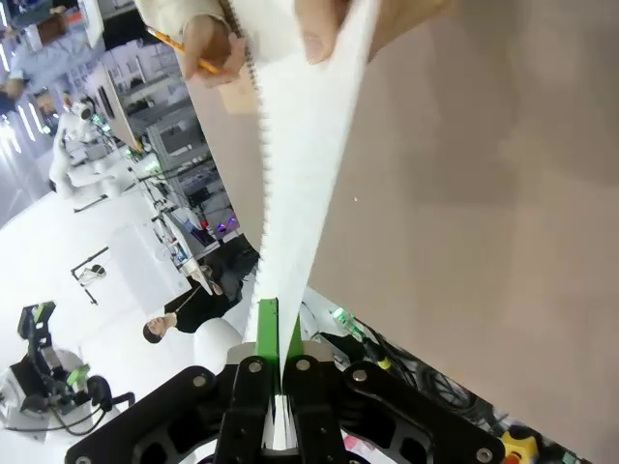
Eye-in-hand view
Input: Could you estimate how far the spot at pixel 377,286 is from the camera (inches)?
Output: Approximately 19.2 inches.
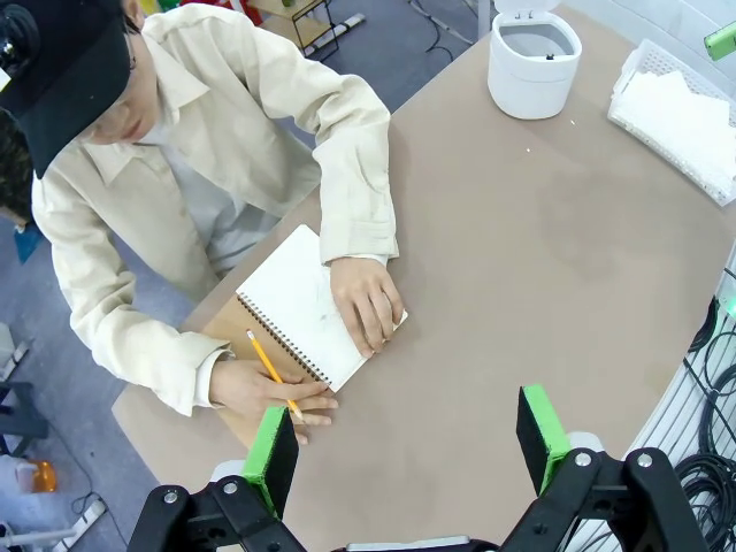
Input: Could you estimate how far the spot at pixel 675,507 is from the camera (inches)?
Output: Approximately 2.7 inches.
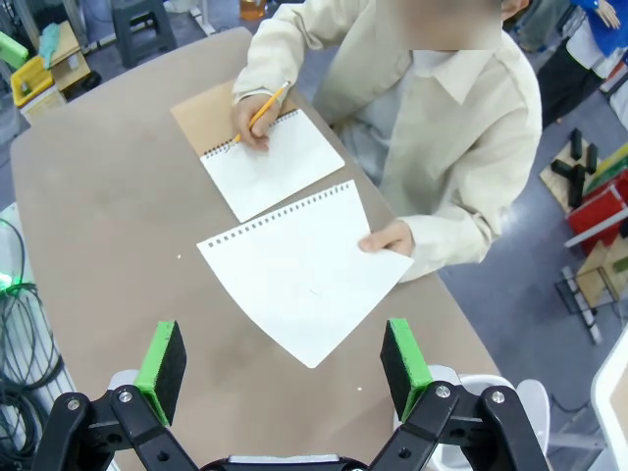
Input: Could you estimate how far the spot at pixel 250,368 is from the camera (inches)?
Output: Approximately 19.0 inches.
